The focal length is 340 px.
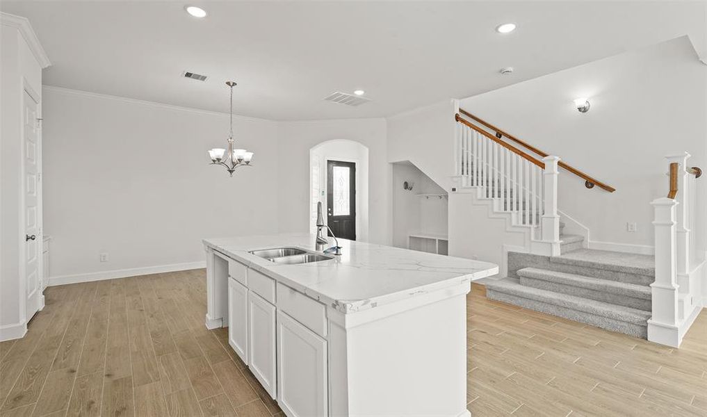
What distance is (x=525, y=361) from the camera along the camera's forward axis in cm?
252

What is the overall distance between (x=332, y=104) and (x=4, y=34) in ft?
12.1

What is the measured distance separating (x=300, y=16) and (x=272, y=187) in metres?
4.14

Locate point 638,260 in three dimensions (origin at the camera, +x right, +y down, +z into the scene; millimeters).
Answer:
(3207, 583, 3822)

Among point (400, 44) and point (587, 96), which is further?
point (587, 96)

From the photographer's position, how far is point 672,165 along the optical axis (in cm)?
326

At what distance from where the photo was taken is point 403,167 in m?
6.57

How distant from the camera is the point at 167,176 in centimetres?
554

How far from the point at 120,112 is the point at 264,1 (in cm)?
380

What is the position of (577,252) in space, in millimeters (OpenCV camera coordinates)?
(2845, 561, 4316)

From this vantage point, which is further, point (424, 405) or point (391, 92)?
point (391, 92)

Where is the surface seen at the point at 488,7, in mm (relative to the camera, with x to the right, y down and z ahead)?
(1068, -1588, 2689)

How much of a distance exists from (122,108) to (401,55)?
14.1 ft

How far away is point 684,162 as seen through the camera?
3.20m

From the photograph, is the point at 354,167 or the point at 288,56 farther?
the point at 354,167

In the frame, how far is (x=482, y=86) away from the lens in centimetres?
457

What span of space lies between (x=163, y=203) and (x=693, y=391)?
6340 millimetres

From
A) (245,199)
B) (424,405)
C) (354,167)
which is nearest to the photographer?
(424,405)

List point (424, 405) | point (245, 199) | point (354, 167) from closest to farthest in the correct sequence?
point (424, 405) → point (245, 199) → point (354, 167)

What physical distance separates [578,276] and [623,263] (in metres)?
0.46

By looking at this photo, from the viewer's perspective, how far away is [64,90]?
15.5ft

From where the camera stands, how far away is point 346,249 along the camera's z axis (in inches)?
103

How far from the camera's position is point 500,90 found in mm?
5695
